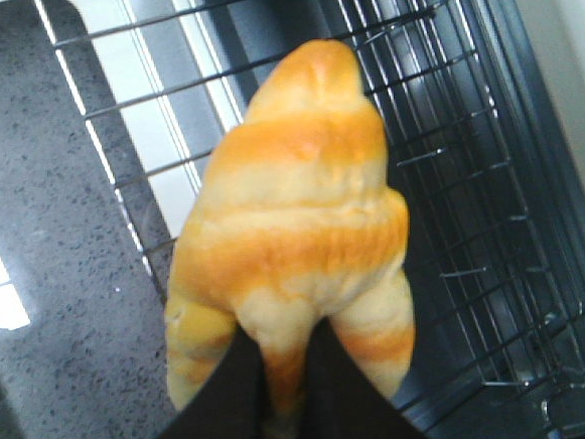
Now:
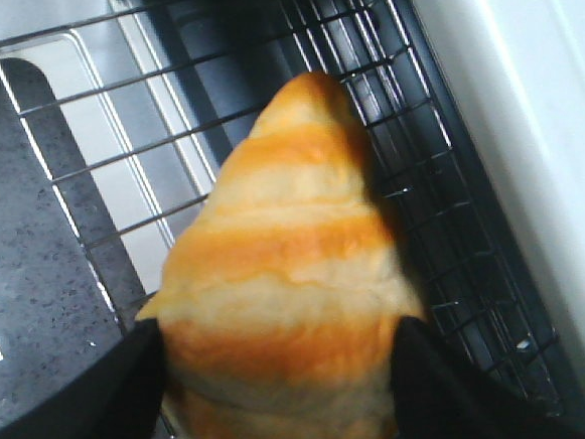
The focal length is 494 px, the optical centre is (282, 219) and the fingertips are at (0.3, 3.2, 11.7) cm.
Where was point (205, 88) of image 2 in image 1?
[237, 29]
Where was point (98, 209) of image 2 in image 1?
[127, 155]
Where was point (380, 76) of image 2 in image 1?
[419, 28]
